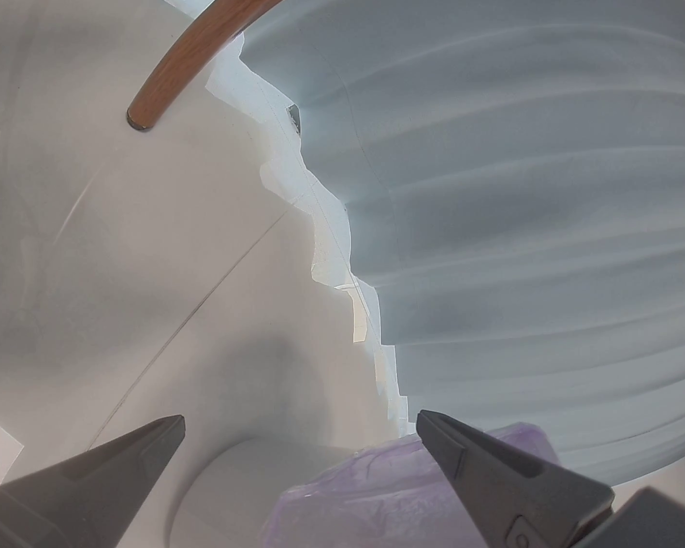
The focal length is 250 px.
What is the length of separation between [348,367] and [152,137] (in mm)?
448

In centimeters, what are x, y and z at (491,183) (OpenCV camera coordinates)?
(23.8, -14.4, 36.8)

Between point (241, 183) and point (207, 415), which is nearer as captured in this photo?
point (207, 415)

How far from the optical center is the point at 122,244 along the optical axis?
13.6 centimetres

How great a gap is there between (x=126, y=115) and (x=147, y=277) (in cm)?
14.6

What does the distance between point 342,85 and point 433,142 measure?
0.524 feet

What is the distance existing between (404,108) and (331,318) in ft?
1.076

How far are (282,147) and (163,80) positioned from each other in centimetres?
26.0

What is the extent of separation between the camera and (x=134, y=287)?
0.140 meters

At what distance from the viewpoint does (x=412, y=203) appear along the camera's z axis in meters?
0.427

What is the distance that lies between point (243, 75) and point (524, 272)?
602mm

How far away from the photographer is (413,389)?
65.1 cm

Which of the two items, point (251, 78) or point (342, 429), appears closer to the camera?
point (251, 78)

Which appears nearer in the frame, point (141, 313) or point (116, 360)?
point (116, 360)

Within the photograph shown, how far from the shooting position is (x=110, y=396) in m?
0.107

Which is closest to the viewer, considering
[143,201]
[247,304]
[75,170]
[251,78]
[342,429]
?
[75,170]

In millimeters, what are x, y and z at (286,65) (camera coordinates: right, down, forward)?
(-63, -286, 282)

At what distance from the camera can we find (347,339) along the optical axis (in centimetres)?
46.5

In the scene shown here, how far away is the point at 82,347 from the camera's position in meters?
0.098

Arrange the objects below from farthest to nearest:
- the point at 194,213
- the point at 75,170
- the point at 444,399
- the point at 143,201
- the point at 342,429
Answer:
the point at 444,399 → the point at 342,429 → the point at 194,213 → the point at 143,201 → the point at 75,170

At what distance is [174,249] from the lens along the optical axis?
0.583 ft

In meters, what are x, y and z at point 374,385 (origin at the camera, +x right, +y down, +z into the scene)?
(0.083, 0.263, 0.573)

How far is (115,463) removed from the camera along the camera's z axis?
37 millimetres
